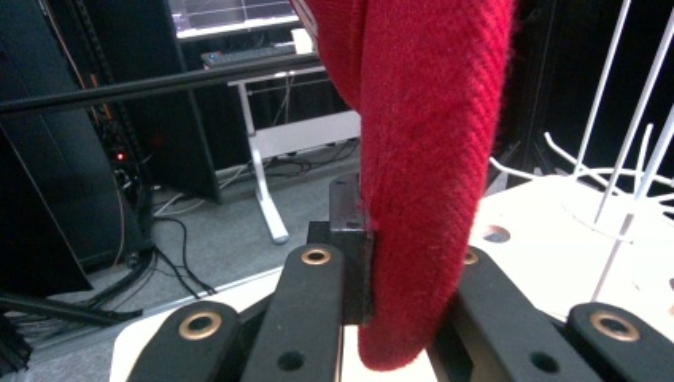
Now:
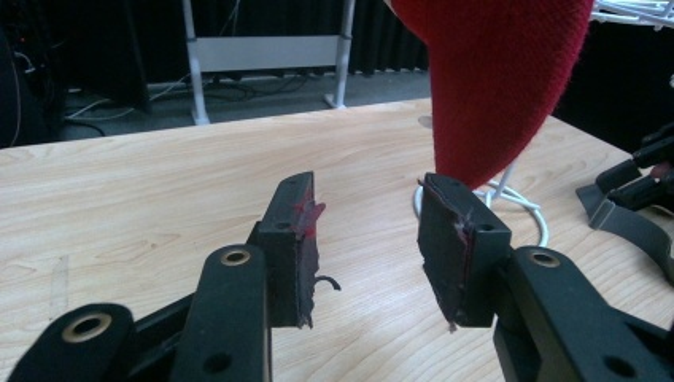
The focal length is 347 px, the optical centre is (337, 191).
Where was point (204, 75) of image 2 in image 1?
[264, 160]
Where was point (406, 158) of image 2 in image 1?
hidden
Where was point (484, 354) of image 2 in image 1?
out of view
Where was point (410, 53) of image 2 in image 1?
hidden
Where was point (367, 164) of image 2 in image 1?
hidden
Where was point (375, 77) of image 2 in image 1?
hidden
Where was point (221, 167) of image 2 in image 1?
hidden
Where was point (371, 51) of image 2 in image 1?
hidden
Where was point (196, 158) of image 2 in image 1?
hidden
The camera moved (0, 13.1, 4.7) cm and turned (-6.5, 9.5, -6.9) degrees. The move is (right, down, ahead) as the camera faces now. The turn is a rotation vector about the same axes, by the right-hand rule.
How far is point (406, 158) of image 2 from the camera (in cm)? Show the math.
Match in image 1: hidden, so can't triangulate
Estimated depth ≈ 44.3 cm
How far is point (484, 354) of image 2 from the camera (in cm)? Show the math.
Match in image 1: out of view, so can't triangulate
Estimated depth ≈ 23.9 cm
